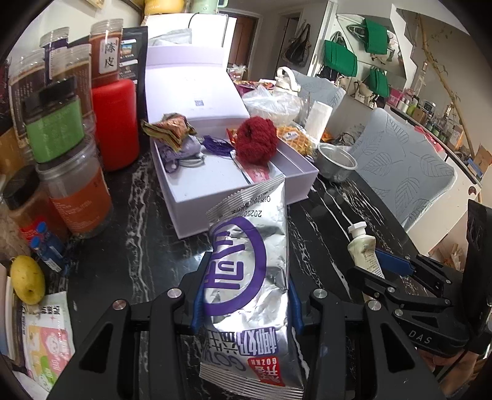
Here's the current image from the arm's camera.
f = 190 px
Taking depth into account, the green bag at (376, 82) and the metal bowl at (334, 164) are 237cm apart.
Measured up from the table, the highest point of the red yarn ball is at 8cm.
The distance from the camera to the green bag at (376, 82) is 150cm.
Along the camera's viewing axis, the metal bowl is 33cm out.
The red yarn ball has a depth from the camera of 30cm.
